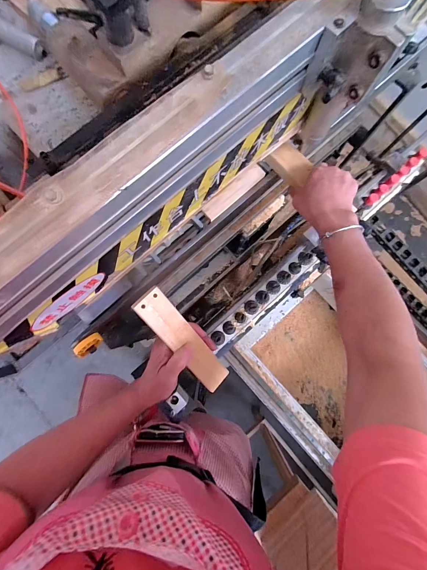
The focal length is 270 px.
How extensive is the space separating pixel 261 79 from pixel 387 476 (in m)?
0.352

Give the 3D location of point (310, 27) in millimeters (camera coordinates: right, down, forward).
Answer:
(90, -238, 246)

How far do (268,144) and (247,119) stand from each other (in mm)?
101

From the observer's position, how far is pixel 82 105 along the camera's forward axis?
615mm

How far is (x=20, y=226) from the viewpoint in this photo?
0.675 feet

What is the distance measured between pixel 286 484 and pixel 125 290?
65.7 cm

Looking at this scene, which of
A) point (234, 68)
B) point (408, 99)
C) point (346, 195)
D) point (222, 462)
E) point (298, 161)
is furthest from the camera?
point (408, 99)

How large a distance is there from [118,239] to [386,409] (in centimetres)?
32.0

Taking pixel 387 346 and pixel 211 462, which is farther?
pixel 211 462

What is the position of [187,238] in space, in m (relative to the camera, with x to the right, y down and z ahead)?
(-0.046, -0.082, 0.471)

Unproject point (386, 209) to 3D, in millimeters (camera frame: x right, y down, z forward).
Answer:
(908, -395, 1400)

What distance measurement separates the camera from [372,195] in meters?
0.568

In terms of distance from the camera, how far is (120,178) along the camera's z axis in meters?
0.217

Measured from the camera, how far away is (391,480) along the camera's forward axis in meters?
0.205

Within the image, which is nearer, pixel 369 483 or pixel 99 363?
pixel 369 483

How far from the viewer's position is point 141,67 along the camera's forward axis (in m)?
0.451

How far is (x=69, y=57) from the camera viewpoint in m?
0.455

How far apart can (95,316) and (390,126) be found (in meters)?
1.484

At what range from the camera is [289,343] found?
1.331m

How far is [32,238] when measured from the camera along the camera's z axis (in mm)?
207

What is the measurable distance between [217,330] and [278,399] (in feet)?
2.174

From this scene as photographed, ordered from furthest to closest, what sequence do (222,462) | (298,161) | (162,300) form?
1. (222,462)
2. (298,161)
3. (162,300)

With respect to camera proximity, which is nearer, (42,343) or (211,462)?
(211,462)
